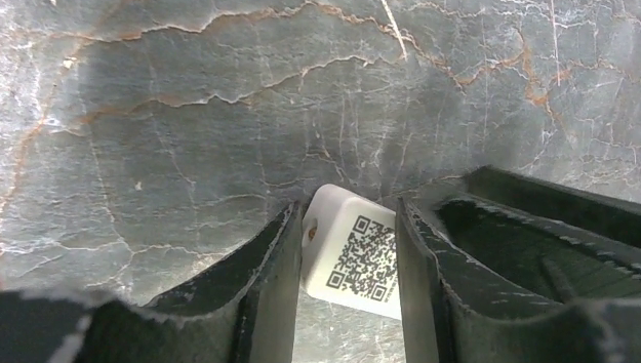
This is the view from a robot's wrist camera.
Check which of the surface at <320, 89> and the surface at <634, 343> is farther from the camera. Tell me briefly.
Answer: That would be the surface at <320, 89>.
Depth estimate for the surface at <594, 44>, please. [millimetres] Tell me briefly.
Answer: 195 millimeters from the camera.
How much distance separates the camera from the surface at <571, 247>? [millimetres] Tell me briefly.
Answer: It's 122 millimeters away.
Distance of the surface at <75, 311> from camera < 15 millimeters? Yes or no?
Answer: No
